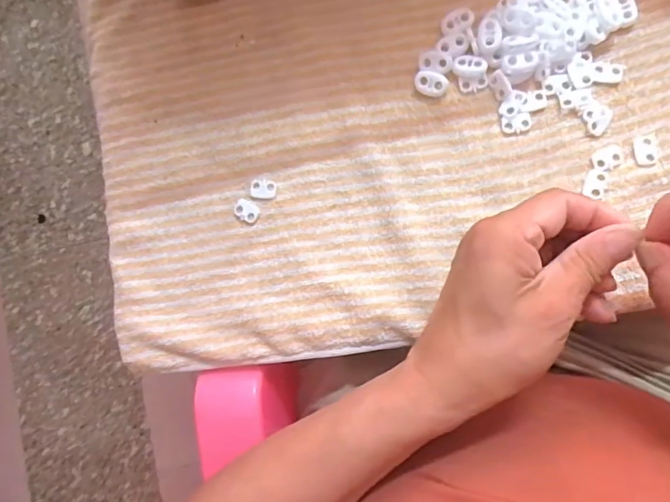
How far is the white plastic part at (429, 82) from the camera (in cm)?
33.1
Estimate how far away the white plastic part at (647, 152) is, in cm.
31.1
